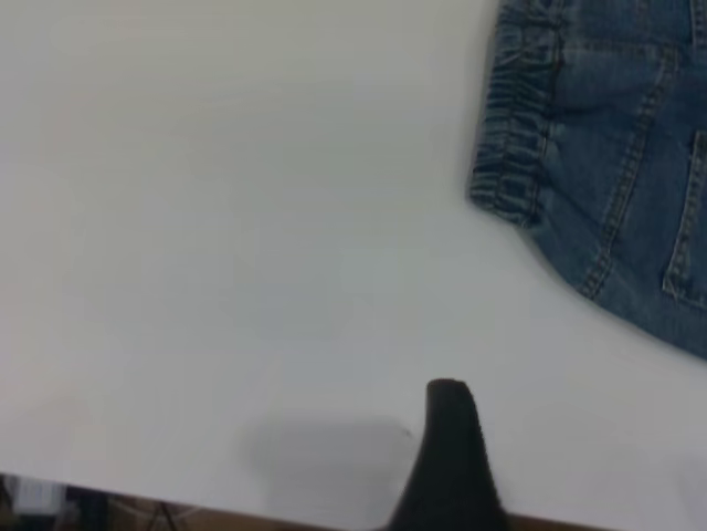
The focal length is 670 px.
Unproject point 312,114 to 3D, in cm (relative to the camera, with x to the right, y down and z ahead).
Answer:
(-3.4, -10.9, 46.4)

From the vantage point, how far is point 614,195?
1.395ft

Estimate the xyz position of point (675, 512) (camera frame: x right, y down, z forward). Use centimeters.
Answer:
(17.8, 13.6, 38.8)

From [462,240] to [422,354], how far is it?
79 millimetres

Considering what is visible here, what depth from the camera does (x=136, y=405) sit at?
1.316 ft

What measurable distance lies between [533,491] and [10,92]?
1.396 feet

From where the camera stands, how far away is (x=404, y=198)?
0.445 m

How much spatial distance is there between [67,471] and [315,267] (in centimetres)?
18.5

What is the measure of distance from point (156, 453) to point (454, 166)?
25.8 cm

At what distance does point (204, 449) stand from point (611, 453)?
0.236 m

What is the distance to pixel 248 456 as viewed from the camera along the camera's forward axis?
0.393m

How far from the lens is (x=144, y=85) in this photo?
0.469m

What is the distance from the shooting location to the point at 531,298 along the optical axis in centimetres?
42.5

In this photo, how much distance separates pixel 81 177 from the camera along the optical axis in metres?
0.446

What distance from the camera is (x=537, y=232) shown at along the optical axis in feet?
1.380

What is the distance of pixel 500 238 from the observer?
43.7cm

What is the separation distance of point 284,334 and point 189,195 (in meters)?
0.114

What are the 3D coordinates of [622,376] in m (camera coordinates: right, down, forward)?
(0.158, 0.062, 0.412)
